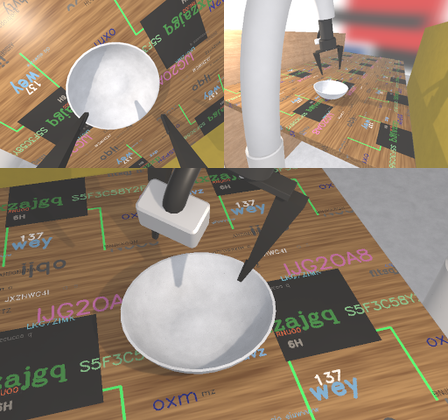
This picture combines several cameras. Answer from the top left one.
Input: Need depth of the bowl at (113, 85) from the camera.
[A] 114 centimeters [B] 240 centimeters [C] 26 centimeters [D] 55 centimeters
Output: C
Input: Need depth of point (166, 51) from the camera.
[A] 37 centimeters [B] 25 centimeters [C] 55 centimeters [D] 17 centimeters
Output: B
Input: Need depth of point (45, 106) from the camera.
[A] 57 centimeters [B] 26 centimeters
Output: B
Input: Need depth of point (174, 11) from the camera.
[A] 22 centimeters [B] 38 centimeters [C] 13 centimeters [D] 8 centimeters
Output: A
